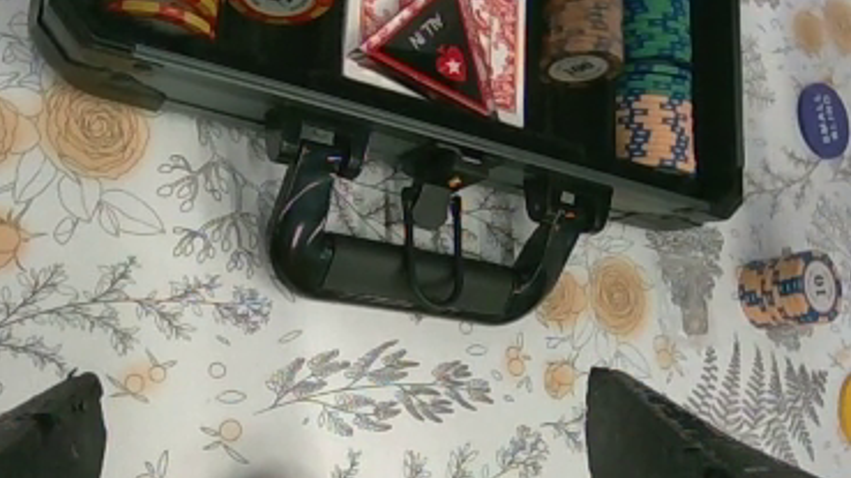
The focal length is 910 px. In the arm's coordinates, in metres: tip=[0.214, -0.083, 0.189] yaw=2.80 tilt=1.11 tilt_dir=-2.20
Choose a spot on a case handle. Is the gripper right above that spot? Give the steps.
Case handle: pixel (321, 264)
Spot straight below the gripper: (75, 416)
Offset right in the image ≈ 0.084 m
Offset up in the image ≈ 0.056 m
Image right, in the arm's axes = (cos(yaw), sin(yaw)) = (cos(2.80), sin(2.80)) = (-0.942, 0.335)
Image up, in the arm's axes = (-sin(yaw), cos(yaw)) = (-0.335, -0.942)
Move = offset right × image right + offset up × image up = 0.084 × (-0.942, 0.335) + 0.056 × (-0.335, -0.942) = (-0.098, -0.025) m
Goal = tip + move = (0.214, -0.083) + (-0.098, -0.025) = (0.116, -0.108) m
Distance to move = √((-0.098)² + (-0.025)²) = 0.101 m
Lined up (within 0.02 m)? 0.101 ≥ 0.02, so no
